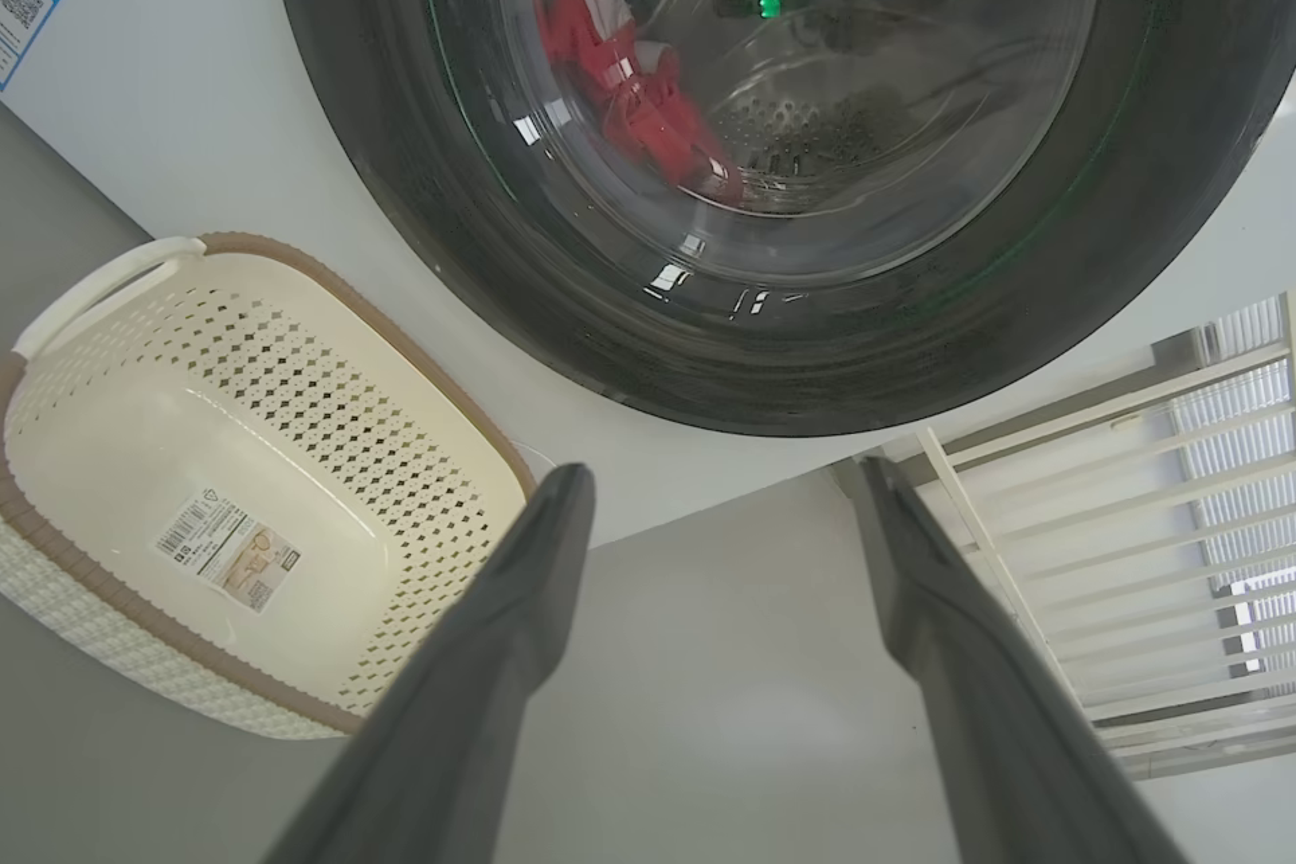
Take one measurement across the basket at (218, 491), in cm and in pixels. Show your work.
Physical size ≈ 23.9 cm
Opposite edges: (91, 653), (368, 303)
Apparent size = √((368 - 91)² + (653 - 303)²) = 446 px
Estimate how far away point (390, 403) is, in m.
0.48
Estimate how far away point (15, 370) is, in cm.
26.9
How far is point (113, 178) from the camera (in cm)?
42.1
